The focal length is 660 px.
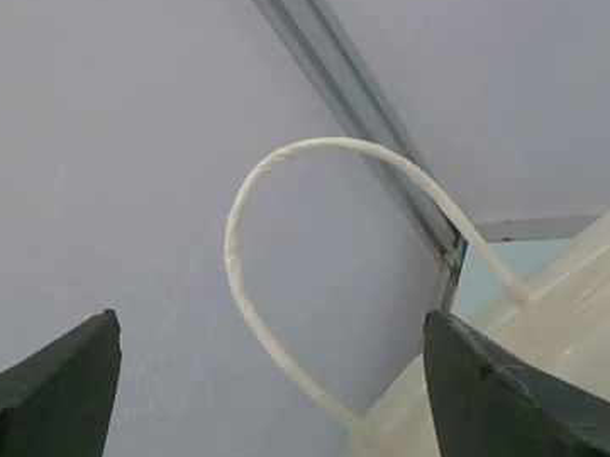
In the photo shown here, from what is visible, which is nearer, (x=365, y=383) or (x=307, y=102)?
(x=307, y=102)

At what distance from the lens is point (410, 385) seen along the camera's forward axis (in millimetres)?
236

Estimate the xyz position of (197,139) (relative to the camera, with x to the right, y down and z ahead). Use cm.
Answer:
(-6.7, -5.5, 41.0)

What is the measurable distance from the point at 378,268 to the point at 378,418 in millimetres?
335

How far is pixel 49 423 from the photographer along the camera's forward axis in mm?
102

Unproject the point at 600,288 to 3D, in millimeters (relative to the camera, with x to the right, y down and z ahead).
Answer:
(110, 23, 249)

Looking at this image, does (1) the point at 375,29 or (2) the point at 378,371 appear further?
(2) the point at 378,371

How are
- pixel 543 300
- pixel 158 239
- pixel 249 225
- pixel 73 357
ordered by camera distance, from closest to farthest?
1. pixel 73 357
2. pixel 543 300
3. pixel 158 239
4. pixel 249 225

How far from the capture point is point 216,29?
42.7 centimetres

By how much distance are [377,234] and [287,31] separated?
0.187 metres

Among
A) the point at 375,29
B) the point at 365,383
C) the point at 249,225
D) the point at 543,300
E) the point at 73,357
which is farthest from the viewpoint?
the point at 365,383

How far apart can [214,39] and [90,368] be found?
335mm

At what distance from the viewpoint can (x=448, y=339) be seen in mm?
132

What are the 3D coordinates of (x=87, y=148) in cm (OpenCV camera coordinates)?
(-11.5, -4.2, 34.7)

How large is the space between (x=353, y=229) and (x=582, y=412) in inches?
17.68

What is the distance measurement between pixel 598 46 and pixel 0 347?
1.307ft

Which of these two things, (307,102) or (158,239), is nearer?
(158,239)

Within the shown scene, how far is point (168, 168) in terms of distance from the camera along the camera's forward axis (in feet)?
1.283

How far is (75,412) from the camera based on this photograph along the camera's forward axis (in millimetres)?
115

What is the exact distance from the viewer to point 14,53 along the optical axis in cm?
31.7

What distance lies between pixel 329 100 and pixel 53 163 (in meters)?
0.243

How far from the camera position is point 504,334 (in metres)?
0.247

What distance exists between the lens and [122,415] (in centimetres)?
35.5
